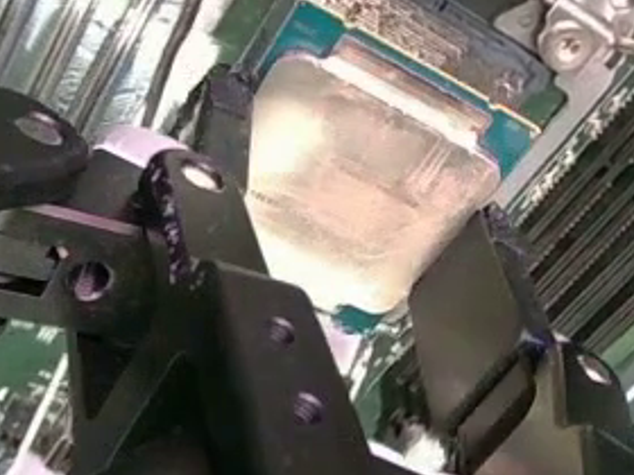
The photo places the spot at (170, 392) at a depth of 0.091 m.
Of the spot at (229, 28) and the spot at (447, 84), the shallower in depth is the spot at (447, 84).
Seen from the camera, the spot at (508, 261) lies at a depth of 0.143 m.
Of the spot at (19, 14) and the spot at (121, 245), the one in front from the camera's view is the spot at (121, 245).
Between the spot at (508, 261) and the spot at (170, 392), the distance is 0.070 m.
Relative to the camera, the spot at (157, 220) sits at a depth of 0.107 m.
